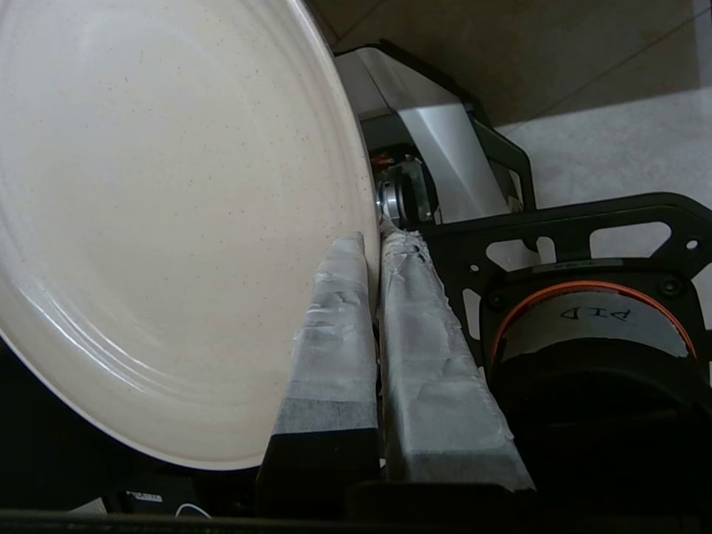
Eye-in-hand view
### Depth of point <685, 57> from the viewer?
28.2 inches

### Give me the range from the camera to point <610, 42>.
29.2 inches

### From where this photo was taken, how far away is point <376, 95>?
25.0 inches

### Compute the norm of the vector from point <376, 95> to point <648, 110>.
17.8 inches

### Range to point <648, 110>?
30.1 inches

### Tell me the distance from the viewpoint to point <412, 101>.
24.9 inches

